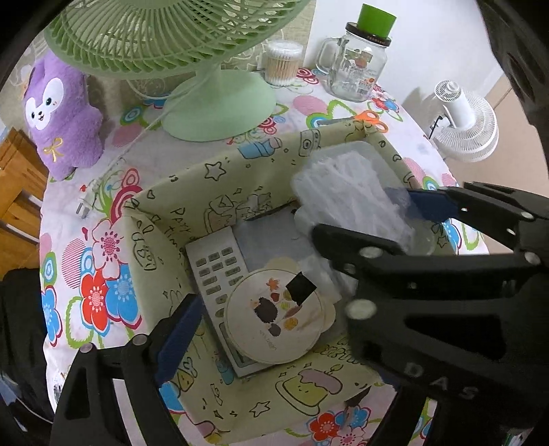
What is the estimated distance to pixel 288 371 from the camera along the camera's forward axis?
0.129 meters

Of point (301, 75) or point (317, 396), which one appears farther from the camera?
point (301, 75)

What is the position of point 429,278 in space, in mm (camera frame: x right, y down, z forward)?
(47, 12, 52)

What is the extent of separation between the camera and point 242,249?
0.630 feet

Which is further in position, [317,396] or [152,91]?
[152,91]

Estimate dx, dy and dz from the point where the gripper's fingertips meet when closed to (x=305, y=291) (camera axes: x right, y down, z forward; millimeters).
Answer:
(21, 3, 19)

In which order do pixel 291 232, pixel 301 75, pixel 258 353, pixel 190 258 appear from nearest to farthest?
pixel 258 353
pixel 190 258
pixel 291 232
pixel 301 75

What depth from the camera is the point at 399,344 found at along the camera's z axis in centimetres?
3.7

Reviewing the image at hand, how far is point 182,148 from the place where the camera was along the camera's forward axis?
232mm

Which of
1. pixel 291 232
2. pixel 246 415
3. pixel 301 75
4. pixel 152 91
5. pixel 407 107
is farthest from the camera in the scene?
pixel 407 107

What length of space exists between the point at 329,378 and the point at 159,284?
112 mm

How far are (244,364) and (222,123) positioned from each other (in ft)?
0.878

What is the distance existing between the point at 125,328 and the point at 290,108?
35.4cm

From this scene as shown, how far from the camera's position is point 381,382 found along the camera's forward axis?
0.553 ft

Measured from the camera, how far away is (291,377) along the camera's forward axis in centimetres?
11.7

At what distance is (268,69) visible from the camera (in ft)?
0.872

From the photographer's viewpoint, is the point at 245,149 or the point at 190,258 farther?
the point at 190,258

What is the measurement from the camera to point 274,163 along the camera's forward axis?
0.134m

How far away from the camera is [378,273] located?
0.204 ft

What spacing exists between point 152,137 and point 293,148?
23.1 centimetres

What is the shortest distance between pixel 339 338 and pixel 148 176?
27.0cm

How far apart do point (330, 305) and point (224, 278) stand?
0.085m

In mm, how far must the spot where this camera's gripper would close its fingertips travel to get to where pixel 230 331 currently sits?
46

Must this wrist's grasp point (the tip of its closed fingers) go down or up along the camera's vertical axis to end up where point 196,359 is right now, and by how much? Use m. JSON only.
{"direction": "down", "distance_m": 0.036}

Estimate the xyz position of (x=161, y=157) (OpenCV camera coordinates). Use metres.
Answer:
(-0.146, -0.105, 0.225)

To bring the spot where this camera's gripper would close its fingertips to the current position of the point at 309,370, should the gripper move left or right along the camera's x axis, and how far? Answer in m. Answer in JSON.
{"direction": "right", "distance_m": 0.022}

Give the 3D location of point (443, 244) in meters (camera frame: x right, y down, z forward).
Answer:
(0.120, 0.004, 0.117)
